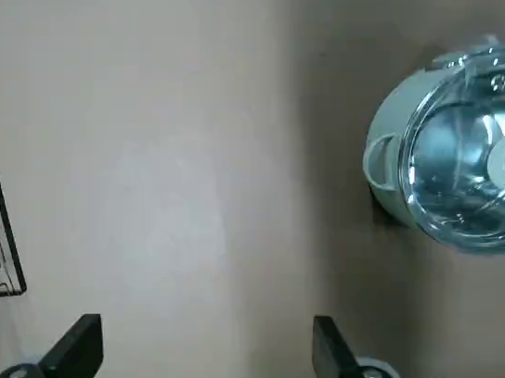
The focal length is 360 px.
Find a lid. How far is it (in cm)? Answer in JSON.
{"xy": [461, 164], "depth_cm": 51.4}
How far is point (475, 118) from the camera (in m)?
0.493
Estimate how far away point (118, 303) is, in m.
0.630
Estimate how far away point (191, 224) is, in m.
0.592
